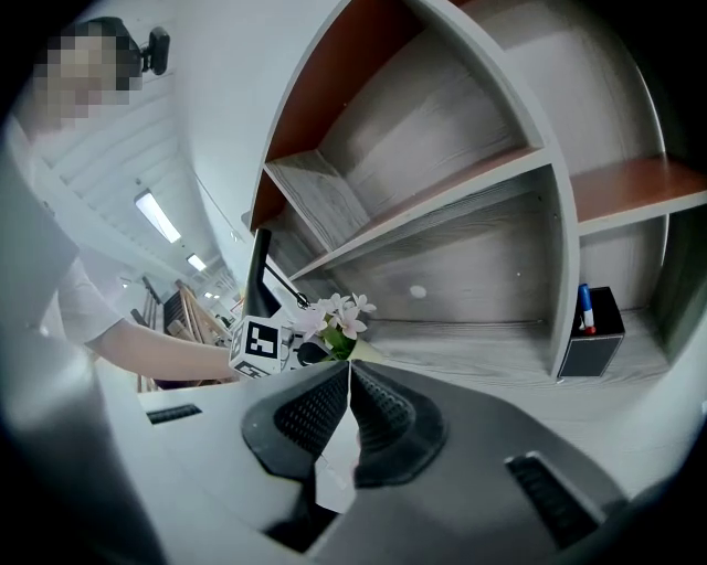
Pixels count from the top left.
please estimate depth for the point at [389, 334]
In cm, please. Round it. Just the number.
54
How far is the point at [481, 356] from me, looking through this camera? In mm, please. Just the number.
294
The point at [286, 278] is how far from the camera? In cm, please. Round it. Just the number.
55
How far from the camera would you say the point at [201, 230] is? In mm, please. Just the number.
2409
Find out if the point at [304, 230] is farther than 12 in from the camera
yep
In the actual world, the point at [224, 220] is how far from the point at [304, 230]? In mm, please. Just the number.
1353
